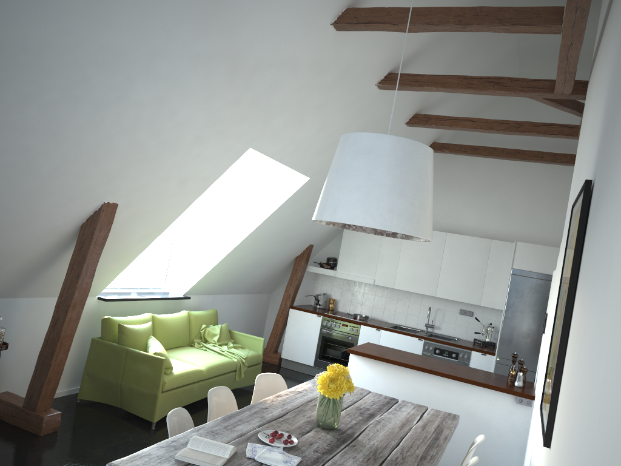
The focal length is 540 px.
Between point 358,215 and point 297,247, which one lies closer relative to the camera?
point 358,215

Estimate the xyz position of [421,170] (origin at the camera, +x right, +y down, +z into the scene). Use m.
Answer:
(0.60, -0.33, 2.89)

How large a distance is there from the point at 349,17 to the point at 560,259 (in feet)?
8.06

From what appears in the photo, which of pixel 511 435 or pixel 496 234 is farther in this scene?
pixel 496 234

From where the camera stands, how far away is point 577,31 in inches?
138

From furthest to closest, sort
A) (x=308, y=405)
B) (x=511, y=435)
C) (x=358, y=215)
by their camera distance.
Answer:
(x=511, y=435), (x=308, y=405), (x=358, y=215)

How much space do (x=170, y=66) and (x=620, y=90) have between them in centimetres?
256

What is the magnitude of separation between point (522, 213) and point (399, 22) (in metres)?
4.55

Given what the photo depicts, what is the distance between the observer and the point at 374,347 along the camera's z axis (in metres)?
5.49

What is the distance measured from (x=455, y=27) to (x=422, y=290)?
14.5 ft

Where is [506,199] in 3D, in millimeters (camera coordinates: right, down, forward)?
(2791, -480, 7674)

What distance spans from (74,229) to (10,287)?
0.74m

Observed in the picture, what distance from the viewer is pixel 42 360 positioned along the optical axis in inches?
166

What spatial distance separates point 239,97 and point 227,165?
2.76 feet

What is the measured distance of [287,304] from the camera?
8102 mm

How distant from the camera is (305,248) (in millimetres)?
8090

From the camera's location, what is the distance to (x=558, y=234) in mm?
7369

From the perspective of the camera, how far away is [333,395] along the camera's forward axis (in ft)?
9.94

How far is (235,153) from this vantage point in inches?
187

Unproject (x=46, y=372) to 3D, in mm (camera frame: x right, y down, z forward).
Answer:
(-2055, 1090, 4195)

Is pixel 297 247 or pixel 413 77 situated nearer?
pixel 413 77

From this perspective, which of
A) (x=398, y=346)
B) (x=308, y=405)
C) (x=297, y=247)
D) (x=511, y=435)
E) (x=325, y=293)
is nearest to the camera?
(x=308, y=405)

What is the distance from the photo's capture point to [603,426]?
3.77ft
